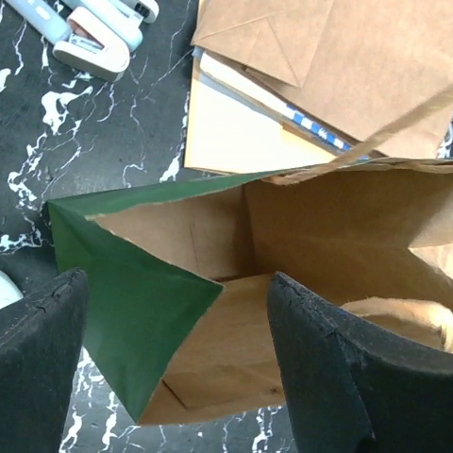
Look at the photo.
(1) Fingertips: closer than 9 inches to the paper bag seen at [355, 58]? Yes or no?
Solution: no
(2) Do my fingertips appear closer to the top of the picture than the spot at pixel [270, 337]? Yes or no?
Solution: yes
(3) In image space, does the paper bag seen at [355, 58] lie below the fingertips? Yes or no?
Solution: no
